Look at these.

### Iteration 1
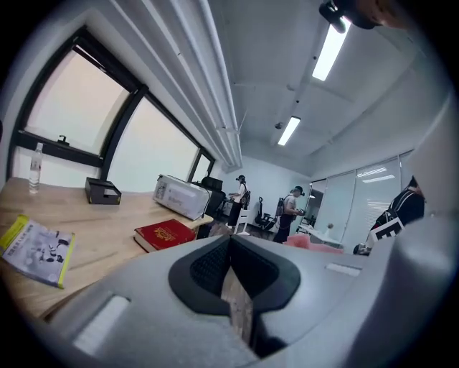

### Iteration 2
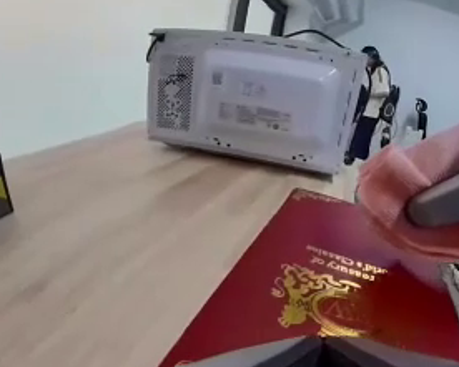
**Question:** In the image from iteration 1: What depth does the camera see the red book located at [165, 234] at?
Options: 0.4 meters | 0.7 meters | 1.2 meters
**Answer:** 0.4 meters

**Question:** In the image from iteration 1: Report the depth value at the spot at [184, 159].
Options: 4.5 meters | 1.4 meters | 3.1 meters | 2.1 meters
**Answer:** 2.1 meters

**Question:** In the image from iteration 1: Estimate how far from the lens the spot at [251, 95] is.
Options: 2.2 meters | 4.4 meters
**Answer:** 2.2 meters

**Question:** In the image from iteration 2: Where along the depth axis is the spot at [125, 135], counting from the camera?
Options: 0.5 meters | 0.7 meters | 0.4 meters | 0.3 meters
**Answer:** 0.7 meters

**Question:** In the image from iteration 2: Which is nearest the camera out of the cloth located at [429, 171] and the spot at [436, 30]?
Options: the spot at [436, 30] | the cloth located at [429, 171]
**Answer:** the cloth located at [429, 171]

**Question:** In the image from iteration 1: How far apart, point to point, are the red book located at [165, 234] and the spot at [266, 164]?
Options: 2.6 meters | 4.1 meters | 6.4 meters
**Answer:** 4.1 meters

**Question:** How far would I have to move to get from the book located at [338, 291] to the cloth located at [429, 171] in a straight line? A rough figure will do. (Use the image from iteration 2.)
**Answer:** 0.1 meters

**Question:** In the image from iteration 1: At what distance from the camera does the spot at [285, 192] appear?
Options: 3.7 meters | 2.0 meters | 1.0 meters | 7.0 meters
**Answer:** 3.7 meters

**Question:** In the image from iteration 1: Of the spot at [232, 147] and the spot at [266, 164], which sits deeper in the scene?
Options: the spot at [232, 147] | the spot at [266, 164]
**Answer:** the spot at [266, 164]

